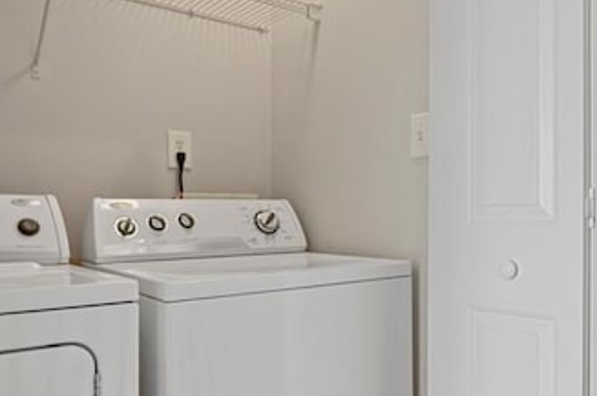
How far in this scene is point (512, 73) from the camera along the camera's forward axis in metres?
1.26

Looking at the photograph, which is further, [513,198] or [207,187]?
[207,187]

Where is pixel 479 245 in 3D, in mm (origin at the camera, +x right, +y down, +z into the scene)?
(409, 107, 1309)

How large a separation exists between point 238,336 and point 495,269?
1.87ft

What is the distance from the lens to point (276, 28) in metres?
2.16

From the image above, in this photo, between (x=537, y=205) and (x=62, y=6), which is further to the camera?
(x=62, y=6)

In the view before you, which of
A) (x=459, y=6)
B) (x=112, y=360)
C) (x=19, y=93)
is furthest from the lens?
(x=19, y=93)

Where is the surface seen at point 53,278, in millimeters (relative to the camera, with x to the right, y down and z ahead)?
(-471, 158, 1193)

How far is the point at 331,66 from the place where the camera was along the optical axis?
1907mm

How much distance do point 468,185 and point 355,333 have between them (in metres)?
0.44

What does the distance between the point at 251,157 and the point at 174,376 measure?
1.11m

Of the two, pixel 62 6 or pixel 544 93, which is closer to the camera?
pixel 544 93

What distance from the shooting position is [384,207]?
1699 mm

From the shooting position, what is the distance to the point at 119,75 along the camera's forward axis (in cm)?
188

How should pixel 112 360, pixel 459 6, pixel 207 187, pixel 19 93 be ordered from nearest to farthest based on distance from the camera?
pixel 112 360, pixel 459 6, pixel 19 93, pixel 207 187

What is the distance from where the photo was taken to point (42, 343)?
1.03m

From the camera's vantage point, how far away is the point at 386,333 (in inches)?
58.2

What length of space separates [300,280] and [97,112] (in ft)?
2.97

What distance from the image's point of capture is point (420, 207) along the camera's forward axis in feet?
5.17

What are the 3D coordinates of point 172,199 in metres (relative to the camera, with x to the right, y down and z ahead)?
(-0.37, 0.01, 1.82)

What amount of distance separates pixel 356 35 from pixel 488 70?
1.97 ft

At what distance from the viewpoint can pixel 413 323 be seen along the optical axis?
1561 mm

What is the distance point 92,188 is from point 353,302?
0.89m
